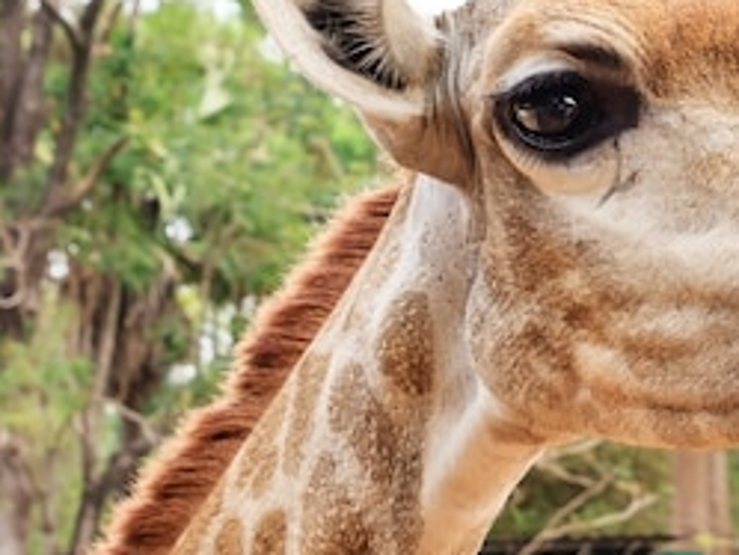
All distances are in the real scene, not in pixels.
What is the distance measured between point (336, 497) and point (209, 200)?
38.9 ft

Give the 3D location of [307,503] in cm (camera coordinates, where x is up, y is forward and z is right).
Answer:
(-33, 232, -9)

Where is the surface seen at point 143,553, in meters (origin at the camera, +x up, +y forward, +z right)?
(-0.45, 2.66, -0.37)

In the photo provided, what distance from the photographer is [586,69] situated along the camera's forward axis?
1982mm

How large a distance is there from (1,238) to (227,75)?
2.92 metres

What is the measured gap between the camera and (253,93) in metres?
15.4

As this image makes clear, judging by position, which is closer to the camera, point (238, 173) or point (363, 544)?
point (363, 544)

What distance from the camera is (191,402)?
13776 millimetres

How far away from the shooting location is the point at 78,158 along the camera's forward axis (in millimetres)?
15284

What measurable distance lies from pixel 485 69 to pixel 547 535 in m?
8.45

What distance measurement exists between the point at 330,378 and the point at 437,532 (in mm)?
311

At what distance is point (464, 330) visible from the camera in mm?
2214

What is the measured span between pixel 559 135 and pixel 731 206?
0.81 feet

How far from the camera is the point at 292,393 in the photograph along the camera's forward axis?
2.49 m

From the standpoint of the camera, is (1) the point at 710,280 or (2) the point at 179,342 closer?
(1) the point at 710,280

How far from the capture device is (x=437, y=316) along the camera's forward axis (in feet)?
7.39

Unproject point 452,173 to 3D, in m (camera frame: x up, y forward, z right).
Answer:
(0.14, 2.20, 0.12)

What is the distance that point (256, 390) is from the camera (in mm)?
2691

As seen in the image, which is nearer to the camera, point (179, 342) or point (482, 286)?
point (482, 286)

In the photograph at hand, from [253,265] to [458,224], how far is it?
1219 centimetres

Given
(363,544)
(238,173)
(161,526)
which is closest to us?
(363,544)

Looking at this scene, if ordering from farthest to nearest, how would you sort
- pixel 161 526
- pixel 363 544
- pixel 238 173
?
pixel 238 173
pixel 161 526
pixel 363 544

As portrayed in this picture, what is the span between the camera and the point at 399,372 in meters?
2.27
